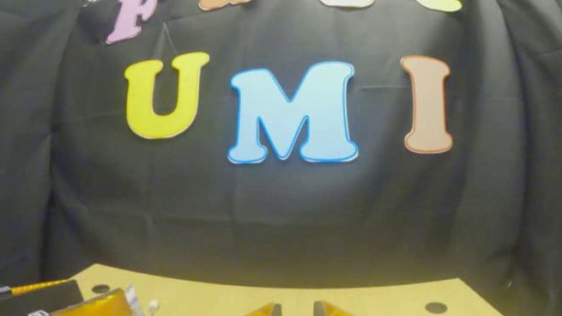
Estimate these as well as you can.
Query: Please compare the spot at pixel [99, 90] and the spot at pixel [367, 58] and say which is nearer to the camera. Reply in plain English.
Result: The spot at pixel [367, 58] is nearer the lens.
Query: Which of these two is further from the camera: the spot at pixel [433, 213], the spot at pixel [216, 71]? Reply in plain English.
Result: It would be the spot at pixel [216, 71].
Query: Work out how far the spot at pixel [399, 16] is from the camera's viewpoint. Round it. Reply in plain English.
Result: Close to 27 in.
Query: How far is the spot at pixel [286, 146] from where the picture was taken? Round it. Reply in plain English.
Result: Around 27 in.
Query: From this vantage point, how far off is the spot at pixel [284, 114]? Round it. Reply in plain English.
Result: Looks like 27 in.
